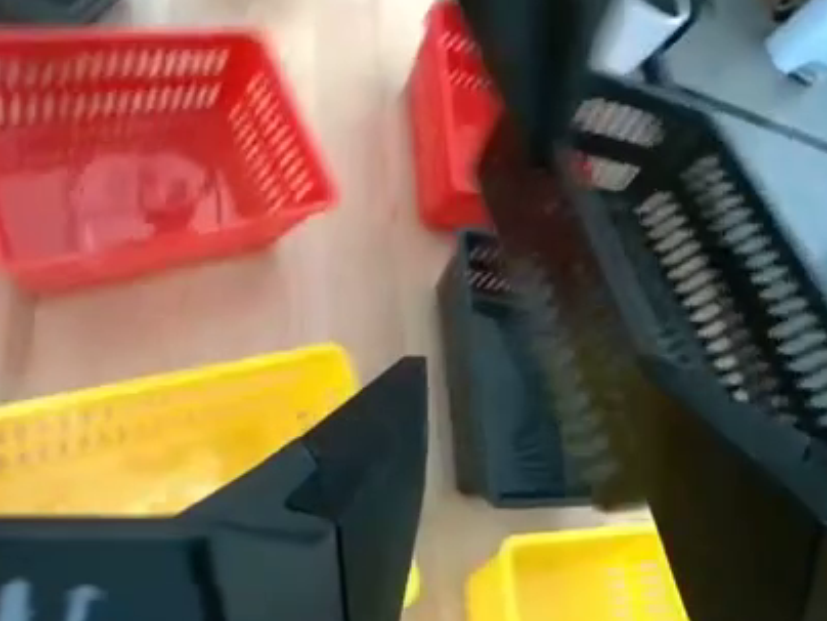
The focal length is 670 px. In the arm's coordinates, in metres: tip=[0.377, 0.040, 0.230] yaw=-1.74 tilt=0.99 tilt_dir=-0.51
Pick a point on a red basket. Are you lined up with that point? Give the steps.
Red basket: pixel (140, 164)
Spot straight below the gripper: (234, 560)
Offset right in the image ≈ -0.082 m
Offset up in the image ≈ 0.185 m
Image right, in the arm's axes = (cos(yaw), sin(yaw)) = (cos(-1.74), sin(-1.74)) = (-0.168, -0.986)
Image up, in the arm's axes = (-sin(yaw), cos(yaw)) = (0.986, -0.168)
Move = offset right × image right + offset up × image up = -0.082 × (-0.168, -0.986) + 0.185 × (0.986, -0.168) = (0.196, 0.050) m
Goal = tip + move = (0.377, 0.040) + (0.196, 0.050) = (0.573, 0.090) m
Distance to move = √(0.196² + 0.050²) = 0.202 m
Lined up (within 0.02 m)? 0.202 ≥ 0.02, so no
